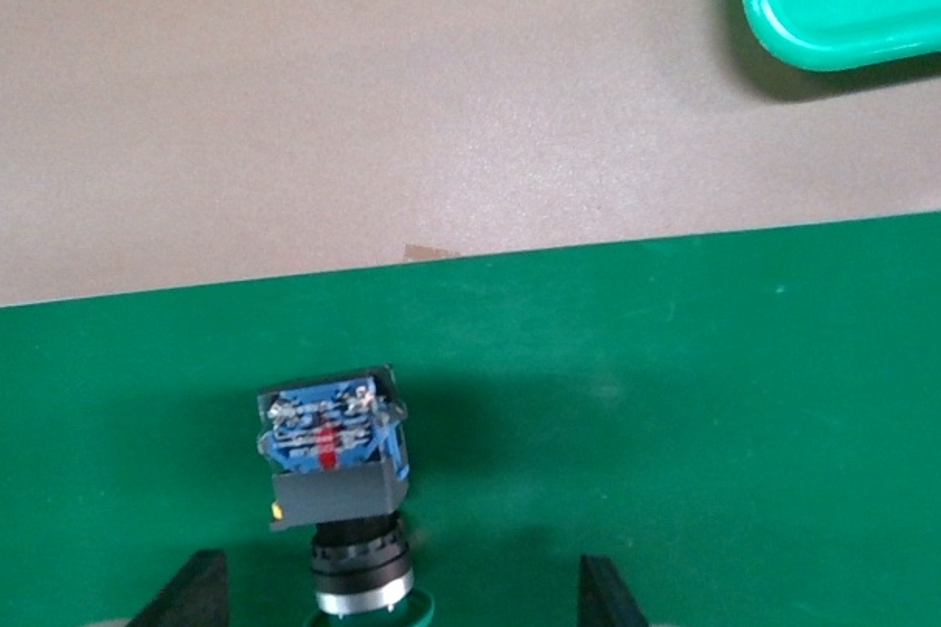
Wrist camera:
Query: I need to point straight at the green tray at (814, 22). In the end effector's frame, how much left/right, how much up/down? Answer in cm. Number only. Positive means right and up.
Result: 15.0, 17.6
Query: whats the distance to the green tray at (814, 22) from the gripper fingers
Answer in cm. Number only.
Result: 24.6
